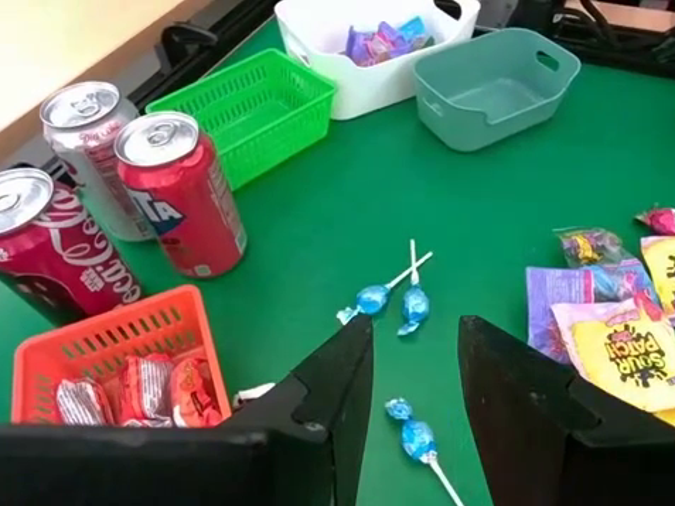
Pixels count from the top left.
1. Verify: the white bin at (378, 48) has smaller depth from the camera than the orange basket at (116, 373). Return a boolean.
false
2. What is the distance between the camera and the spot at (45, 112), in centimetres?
roughly 33.3 cm
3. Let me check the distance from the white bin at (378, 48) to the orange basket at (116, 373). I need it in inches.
roughly 15.7 in
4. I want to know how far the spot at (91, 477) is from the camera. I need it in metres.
roughly 0.037 m
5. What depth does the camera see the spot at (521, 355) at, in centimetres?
roughly 7.9 cm
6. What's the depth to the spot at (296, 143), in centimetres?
roughly 45.4 cm
